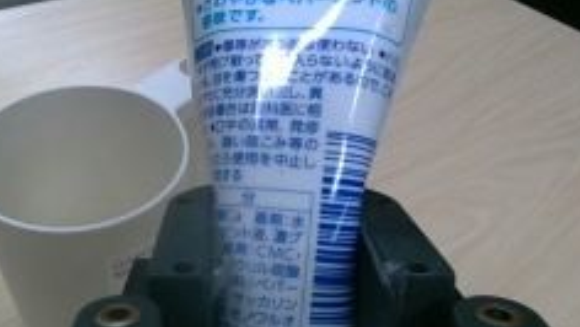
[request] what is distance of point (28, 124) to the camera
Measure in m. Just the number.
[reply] 0.189
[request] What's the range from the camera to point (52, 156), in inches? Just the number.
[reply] 7.9
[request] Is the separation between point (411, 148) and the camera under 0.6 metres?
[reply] Yes.
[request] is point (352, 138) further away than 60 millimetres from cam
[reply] Yes.
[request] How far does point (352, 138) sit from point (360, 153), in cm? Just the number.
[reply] 0.3
